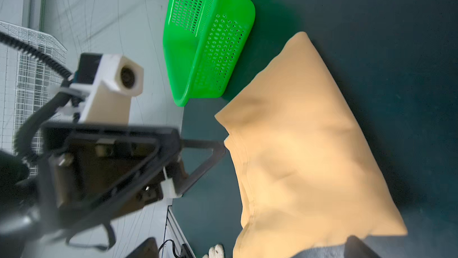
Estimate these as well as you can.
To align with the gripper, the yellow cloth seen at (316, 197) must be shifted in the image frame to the left.
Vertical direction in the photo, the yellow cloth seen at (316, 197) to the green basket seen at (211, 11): up.
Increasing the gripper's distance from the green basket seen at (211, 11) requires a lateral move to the right.
